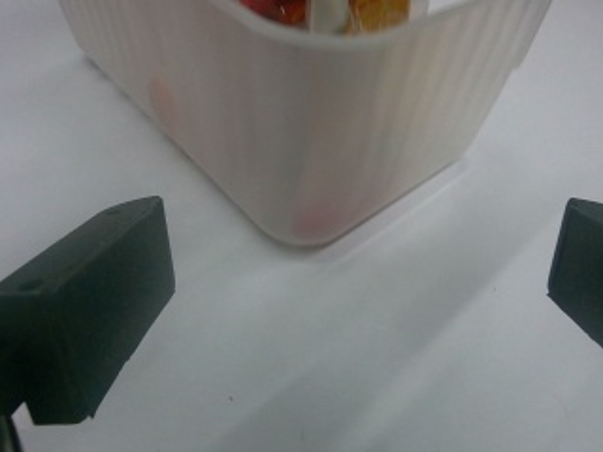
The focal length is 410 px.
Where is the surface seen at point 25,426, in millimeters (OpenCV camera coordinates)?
(-67, 49, 105)

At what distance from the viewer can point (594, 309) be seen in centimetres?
7.5

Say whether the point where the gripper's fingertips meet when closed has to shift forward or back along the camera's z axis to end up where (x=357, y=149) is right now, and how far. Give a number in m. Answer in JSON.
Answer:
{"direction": "forward", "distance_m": 0.020}

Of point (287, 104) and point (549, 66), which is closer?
point (287, 104)

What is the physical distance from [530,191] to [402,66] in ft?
0.433

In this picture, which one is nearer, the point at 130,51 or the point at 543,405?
the point at 543,405

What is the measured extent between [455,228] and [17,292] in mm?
164

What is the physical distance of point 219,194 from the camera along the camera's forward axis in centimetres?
18.9

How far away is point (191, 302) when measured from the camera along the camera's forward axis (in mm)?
152

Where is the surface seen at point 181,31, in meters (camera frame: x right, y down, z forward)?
(-0.037, -0.061, 0.130)

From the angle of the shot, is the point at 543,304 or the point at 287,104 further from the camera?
the point at 543,304

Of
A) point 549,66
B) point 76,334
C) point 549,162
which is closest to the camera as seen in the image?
point 76,334

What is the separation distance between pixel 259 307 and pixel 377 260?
52 millimetres

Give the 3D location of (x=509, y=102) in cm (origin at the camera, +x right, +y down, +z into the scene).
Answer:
(13.8, -8.2, 26.0)

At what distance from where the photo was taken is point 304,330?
0.145m

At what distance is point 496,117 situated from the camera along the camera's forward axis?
0.247 m

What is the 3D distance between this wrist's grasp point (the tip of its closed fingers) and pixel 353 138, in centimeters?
2.5

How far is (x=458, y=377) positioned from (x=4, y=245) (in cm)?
17.6

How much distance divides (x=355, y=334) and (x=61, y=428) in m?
0.090

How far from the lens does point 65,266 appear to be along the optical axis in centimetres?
6.7

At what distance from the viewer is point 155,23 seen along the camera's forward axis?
0.144m

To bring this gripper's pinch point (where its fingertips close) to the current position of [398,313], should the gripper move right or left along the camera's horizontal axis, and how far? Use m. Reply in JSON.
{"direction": "right", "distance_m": 0.023}

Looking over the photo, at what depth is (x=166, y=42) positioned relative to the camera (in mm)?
145

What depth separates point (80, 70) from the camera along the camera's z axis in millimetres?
255

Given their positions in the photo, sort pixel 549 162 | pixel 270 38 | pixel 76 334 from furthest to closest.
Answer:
pixel 549 162, pixel 270 38, pixel 76 334

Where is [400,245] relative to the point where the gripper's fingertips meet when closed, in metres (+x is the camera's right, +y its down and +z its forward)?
(0.029, 0.013, 0.066)
